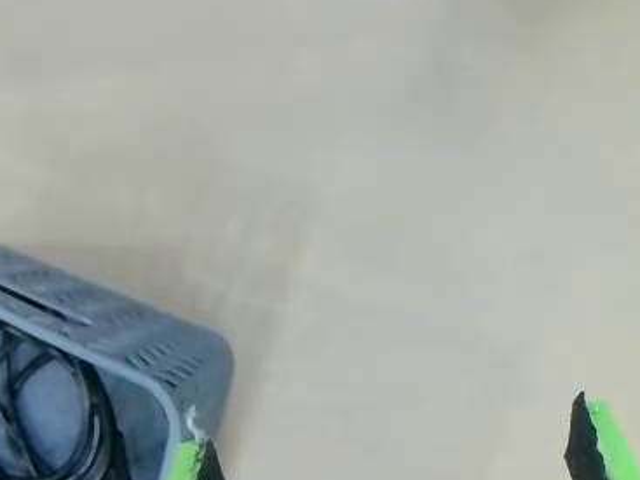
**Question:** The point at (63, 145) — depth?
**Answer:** Approx. 38.1 centimeters

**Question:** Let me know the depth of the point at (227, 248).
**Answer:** Approx. 37.0 centimeters

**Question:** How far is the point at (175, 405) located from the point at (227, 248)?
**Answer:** Approx. 13.6 centimeters

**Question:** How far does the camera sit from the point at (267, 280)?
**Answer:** Approx. 36.7 centimeters

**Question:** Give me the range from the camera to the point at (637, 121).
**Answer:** Approx. 33.3 centimeters

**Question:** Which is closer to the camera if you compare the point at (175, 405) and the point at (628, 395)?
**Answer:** The point at (175, 405)

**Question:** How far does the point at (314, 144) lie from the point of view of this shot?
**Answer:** Approx. 35.9 centimeters

